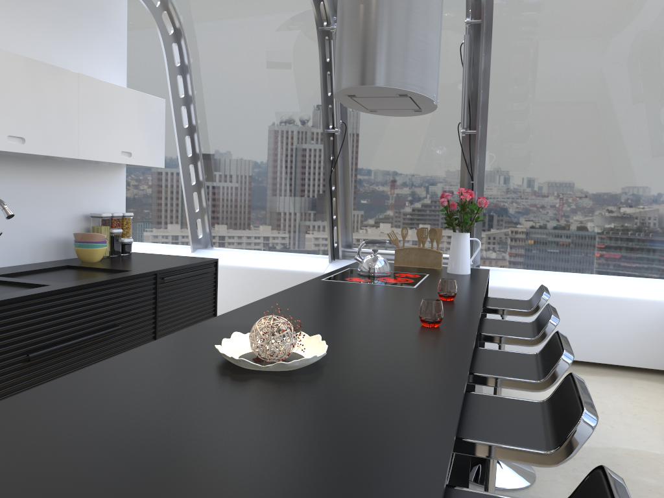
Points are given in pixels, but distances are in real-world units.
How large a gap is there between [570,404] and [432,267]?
8.97 feet

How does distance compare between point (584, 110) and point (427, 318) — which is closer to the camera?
point (427, 318)

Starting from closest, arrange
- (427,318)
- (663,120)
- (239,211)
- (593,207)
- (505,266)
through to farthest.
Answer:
(427,318) < (663,120) < (593,207) < (505,266) < (239,211)

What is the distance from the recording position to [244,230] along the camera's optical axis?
243 inches

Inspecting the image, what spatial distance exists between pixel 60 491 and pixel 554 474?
262cm

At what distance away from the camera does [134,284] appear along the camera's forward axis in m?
3.36

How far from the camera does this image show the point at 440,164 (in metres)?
5.32

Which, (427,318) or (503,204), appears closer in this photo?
(427,318)

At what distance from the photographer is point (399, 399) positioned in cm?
144

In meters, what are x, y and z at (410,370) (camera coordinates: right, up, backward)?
(0.23, -0.36, -1.68)

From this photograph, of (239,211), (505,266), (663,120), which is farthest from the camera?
(239,211)

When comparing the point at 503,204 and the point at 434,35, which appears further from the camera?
the point at 503,204

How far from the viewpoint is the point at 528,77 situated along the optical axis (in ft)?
15.9

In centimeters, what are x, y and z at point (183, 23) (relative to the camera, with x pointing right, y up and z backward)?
(-141, 215, -548)

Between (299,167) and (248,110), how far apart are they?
76 centimetres

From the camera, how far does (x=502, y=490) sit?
2722 mm

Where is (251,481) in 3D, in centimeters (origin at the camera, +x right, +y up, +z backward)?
(-14, -40, -99)

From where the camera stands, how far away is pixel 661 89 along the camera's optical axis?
15.1ft

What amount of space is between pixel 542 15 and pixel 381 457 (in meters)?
4.48

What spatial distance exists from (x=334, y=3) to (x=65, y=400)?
441 centimetres

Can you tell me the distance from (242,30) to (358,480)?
200 inches

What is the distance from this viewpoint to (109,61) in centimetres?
423

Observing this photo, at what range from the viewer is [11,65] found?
9.83ft
